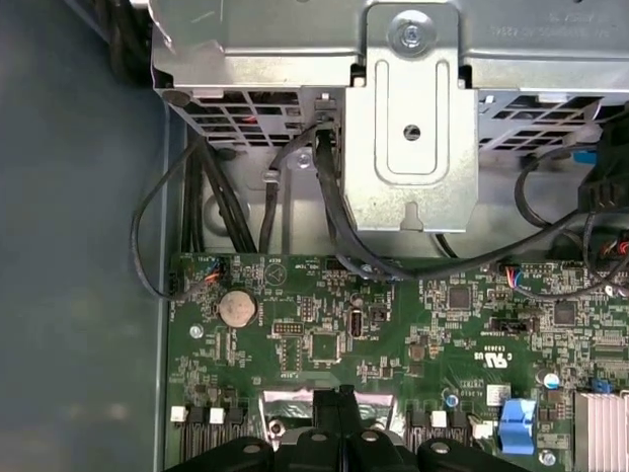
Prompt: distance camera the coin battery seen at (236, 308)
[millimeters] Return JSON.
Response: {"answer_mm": 219}

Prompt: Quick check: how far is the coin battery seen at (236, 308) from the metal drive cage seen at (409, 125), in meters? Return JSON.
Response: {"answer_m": 0.133}

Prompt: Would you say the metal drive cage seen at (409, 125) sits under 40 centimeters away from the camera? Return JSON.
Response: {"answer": true}

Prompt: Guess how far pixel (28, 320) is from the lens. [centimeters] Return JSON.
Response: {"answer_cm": 12.1}

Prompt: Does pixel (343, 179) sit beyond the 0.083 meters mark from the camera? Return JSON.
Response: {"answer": true}

